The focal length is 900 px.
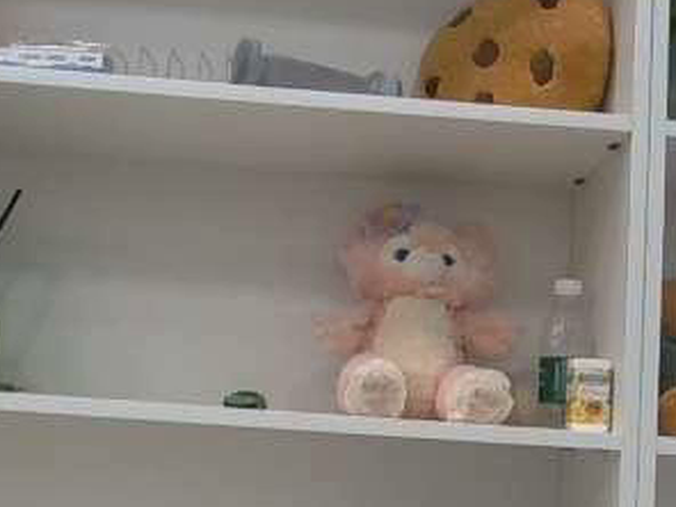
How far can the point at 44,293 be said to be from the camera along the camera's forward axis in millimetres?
1167

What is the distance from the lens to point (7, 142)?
1183mm

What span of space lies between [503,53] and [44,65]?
54.0cm

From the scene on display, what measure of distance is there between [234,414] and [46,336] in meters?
0.371

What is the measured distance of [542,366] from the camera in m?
1.039

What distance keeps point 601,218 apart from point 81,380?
67.9 centimetres

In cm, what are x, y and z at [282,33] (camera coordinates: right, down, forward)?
(-7.4, -29.4, 124.2)

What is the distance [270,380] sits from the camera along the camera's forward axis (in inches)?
45.32

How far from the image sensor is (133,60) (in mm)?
1226

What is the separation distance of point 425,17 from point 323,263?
0.370 metres

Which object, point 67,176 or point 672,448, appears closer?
point 672,448

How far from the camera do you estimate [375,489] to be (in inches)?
44.20

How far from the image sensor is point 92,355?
1.153 metres

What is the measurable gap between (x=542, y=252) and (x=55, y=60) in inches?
25.54

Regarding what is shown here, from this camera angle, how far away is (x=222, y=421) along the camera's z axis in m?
0.906

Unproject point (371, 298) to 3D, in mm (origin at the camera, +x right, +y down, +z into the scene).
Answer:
(40, 55, 1079)

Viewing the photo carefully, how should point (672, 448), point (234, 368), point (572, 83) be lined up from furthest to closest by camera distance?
point (234, 368)
point (572, 83)
point (672, 448)

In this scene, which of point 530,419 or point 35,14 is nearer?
point 530,419

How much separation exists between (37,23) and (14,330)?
410 millimetres

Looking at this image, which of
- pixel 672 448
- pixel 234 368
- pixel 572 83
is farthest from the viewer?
pixel 234 368

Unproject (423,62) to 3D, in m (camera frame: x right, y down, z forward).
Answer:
(0.113, -0.248, 1.198)

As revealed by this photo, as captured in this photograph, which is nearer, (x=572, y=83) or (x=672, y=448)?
(x=672, y=448)

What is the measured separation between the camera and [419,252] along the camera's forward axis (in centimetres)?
106.1
